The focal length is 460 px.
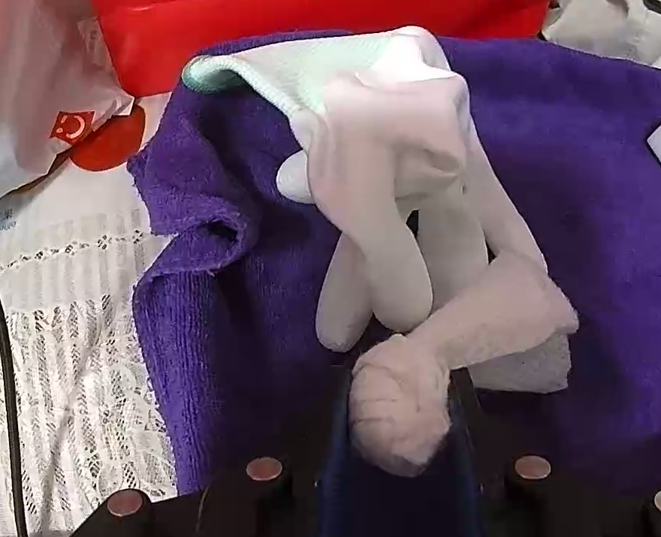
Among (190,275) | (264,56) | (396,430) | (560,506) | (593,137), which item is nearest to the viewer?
(560,506)

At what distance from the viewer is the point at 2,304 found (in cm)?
15.6

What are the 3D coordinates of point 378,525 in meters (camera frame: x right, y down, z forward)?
(0.011, 0.073, 0.116)

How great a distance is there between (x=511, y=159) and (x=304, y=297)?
0.11 metres

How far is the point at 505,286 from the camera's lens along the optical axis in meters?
0.13

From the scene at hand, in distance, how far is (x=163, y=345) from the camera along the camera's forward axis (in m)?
0.12

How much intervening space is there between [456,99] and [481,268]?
0.06m

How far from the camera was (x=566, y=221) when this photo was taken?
182mm

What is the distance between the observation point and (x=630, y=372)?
0.15m

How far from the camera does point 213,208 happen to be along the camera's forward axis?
129 millimetres

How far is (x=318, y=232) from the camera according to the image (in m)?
0.17

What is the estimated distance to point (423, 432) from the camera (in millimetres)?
98

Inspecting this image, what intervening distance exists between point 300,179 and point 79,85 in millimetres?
139

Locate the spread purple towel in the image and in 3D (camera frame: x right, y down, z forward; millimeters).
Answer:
(614, 267), at (123, 0, 173)

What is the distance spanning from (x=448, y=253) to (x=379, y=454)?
0.234 feet

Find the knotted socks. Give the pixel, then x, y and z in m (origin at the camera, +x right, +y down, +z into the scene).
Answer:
(403, 259), at (0.021, -0.003, 0.130)

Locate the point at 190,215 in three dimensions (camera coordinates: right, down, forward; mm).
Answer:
(-41, -15, 130)

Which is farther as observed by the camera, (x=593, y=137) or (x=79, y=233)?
(x=593, y=137)

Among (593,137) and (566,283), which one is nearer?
(566,283)
